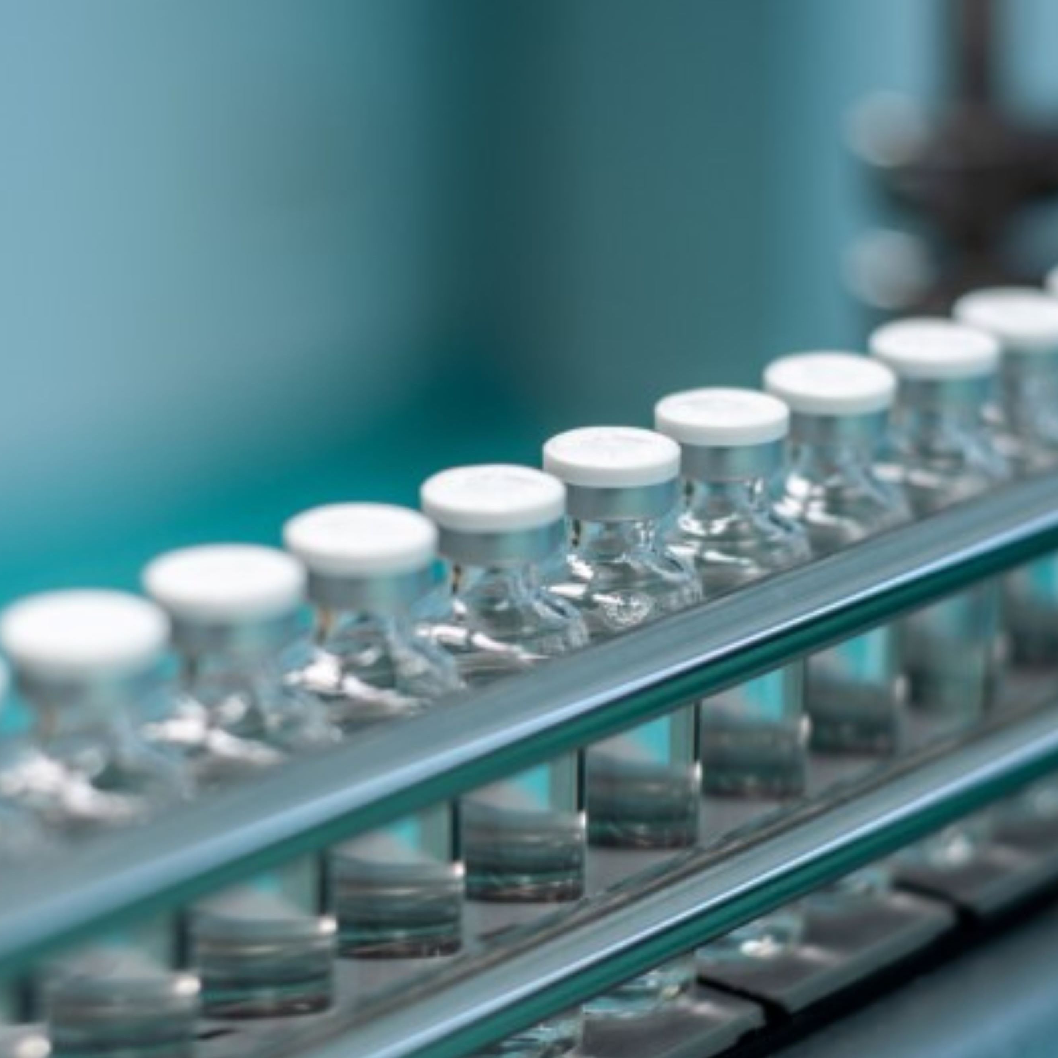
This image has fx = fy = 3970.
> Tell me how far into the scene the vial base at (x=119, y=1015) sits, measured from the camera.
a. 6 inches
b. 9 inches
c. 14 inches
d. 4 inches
c.
